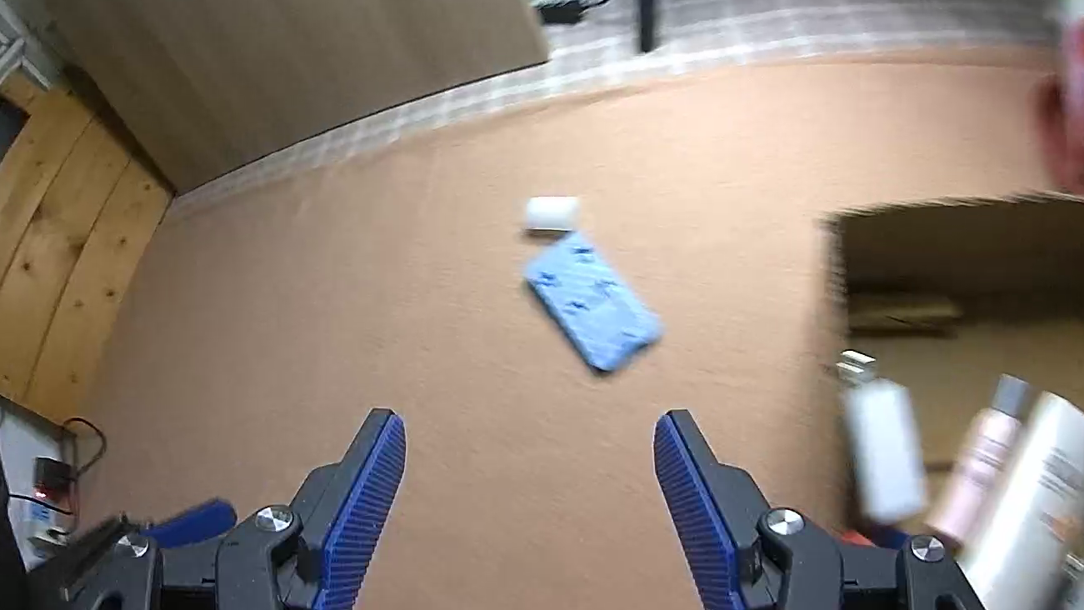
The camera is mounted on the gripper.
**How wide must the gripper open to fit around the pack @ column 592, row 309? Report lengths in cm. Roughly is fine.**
4 cm

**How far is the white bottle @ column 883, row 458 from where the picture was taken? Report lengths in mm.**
138 mm

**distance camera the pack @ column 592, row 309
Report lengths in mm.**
256 mm

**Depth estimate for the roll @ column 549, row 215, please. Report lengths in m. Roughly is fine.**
0.29 m

